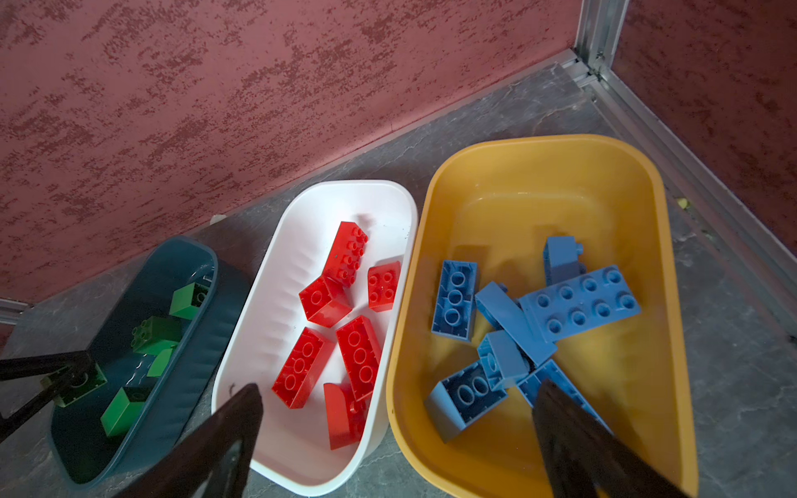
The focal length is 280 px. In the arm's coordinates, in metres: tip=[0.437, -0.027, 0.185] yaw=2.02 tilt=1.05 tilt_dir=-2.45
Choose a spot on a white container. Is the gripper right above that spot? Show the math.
White container: pixel (258, 302)
Where the gripper would land: (464, 409)
Gap right in the picture ≈ -0.192 m
Gap up in the picture ≈ 0.095 m
Picture right, in the arm's axes = (cos(yaw), sin(yaw)) = (cos(2.02), sin(2.02)) = (-0.434, 0.901)
Picture up, in the arm's axes = (-sin(yaw), cos(yaw)) = (-0.901, -0.434)
Move = gap right × picture right + gap up × picture up = -0.192 × (-0.434, 0.901) + 0.095 × (-0.901, -0.434) = (-0.002, -0.214) m
Target = tip + move = (0.437, -0.027) + (-0.002, -0.214) = (0.435, -0.241) m
Length of the move = √((-0.002)² + (-0.214)²) = 0.214 m
Lined up (within 0.02 m)? 0.214 ≥ 0.02, so no
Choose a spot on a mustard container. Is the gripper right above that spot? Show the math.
Mustard container: pixel (646, 206)
Where the gripper would land: (464, 409)
Gap right in the picture ≈ 0.144 m
Gap up in the picture ≈ 0.110 m
Picture right, in the arm's axes = (cos(yaw), sin(yaw)) = (cos(2.02), sin(2.02)) = (-0.434, 0.901)
Picture up, in the arm's axes = (-sin(yaw), cos(yaw)) = (-0.901, -0.434)
Move = gap right × picture right + gap up × picture up = 0.144 × (-0.434, 0.901) + 0.110 × (-0.901, -0.434) = (-0.162, 0.082) m
Target = tip + move = (0.437, -0.027) + (-0.162, 0.082) = (0.275, 0.055) m
Length of the move = √((-0.162)² + 0.082²) = 0.182 m
Lined up (within 0.02 m)? 0.182 ≥ 0.02, so no
